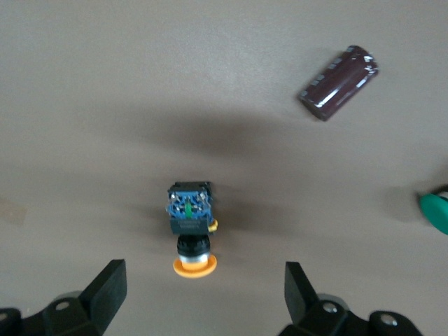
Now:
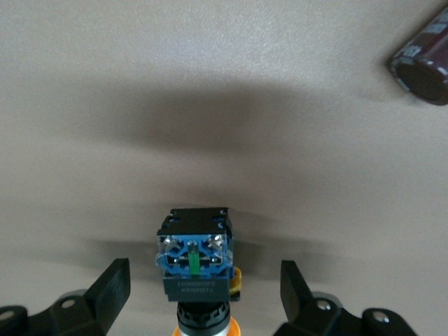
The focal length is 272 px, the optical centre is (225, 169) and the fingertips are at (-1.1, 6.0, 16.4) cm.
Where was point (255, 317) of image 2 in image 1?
[227, 256]
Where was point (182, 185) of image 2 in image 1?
[182, 167]
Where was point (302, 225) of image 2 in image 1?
[257, 193]
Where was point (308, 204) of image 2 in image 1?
[260, 180]
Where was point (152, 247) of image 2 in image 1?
[163, 206]
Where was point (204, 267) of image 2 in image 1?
[194, 212]
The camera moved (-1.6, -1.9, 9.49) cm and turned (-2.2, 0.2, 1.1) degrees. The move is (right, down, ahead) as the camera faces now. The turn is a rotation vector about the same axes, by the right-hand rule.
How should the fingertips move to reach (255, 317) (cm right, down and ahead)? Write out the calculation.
Match in image 1: (227, 256)
Lens distortion: small
Corrected for the turn = (227, 256) rotated by (2.2, -0.2, -1.1) degrees = (228, 245)
Shift in y = 245 - 317 = -72 px
Pixels from centre = 245 - 169 = 76 px
Depth = (focal length · move down - pixels from centre · move ahead) / shift = (272 · (-1.9) - 76 · 9.49) / (-72) = (-516.8 - 721.24) / (-72) = -1238.04 / (-72) = 17.2 cm
Right of the camera = (x - centre x) · depth / focal length = (255 - 225) · 17.2 / 272 = 1.9 cm
Down from the camera = (y - centre y) · depth / focal length = (317 - 169) · 17.2 / 272 = 9.4 cm
From the fingertips = (right, down, depth) - fingertips = (1.9, 9.4, 17.2) - (-1.1, 6.0, 16.4) = (3.0, 3.4, 0.8) cm
Between the fingers? no
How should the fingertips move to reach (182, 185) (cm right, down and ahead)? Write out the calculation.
Match in image 1: (182, 167)
Lens distortion: small
Corrected for the turn = (182, 167) rotated by (2.2, -0.2, -1.1) degrees = (181, 157)
Shift in y = 157 - 185 = -28 px
Pixels from centre = 157 - 169 = -12 px
Depth = (focal length · move down - pixels from centre · move ahead) / shift = (272 · (-1.9) - (-12) · 9.49) / (-28) = (-516.8 - (-113.88)) / (-28) = -402.92 / (-28) = 14.4 cm
Right of the camera = (x - centre x) · depth / focal length = (182 - 225) · 14.4 / 272 = -2.3 cm
Down from the camera = (y - centre y) · depth / focal length = (185 - 169) · 14.4 / 272 = 0.8 cm
From the fingertips = (right, down, depth) - fingertips = (-2.3, 0.8, 14.4) - (-1.1, 6.0, 16.4) = (-1.2, -5.2, -2.0) cm
Between the fingers? no
